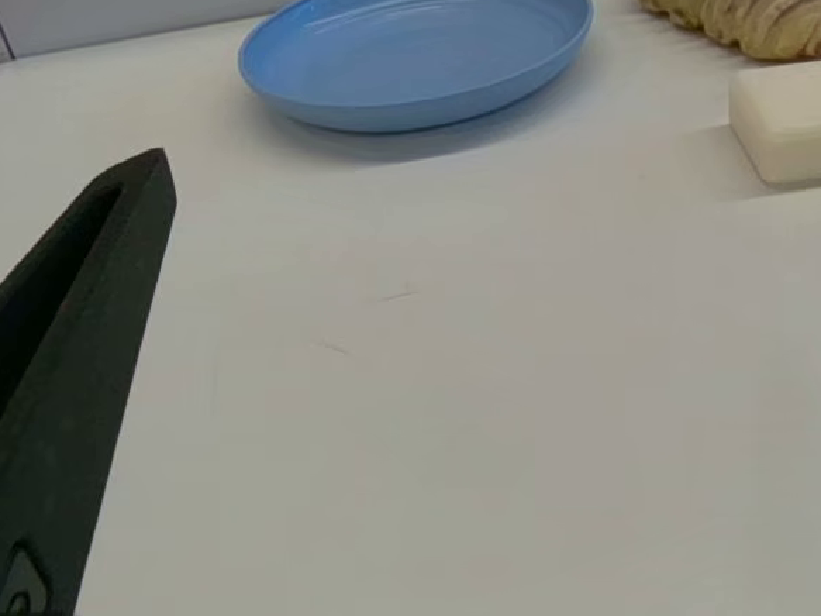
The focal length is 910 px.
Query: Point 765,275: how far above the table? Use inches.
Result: It's 0 inches up.
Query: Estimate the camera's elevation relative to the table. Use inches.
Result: It's 9 inches up.
